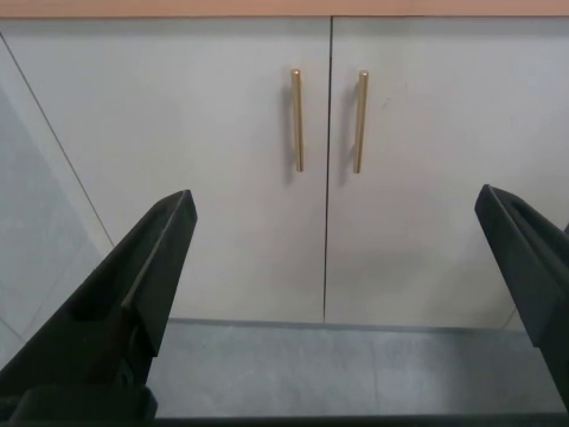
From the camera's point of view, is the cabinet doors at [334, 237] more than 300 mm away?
Yes
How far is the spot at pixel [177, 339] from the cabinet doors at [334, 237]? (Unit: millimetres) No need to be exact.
543
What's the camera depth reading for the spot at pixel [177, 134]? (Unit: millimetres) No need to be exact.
557
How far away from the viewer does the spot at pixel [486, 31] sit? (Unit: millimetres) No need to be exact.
412
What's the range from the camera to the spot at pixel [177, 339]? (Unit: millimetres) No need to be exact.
975
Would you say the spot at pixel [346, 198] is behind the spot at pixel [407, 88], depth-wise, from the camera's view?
Yes
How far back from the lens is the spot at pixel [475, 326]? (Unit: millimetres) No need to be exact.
820
